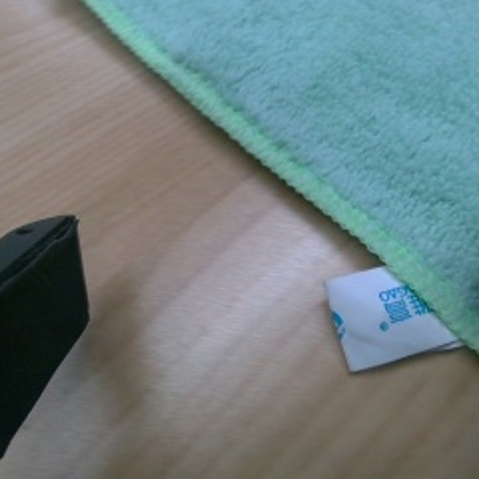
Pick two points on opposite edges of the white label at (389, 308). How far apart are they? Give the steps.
True size ≈ 2.1 cm
Opposite edges: (380, 268), (402, 357)
Apparent size = √((402 - 380)² + (357 - 268)²) = 92 px
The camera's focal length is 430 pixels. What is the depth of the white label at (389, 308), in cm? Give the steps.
Depth = focal length · true size / apparent size = 430 · 2.1 / 92 = 9.8 cm
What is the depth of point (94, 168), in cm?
11.9
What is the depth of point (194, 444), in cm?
9.0
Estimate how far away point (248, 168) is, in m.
0.115
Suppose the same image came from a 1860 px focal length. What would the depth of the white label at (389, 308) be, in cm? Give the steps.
Depth = focal length · true size / apparent size = 1860 · 2.1 / 92 = 42.5 cm
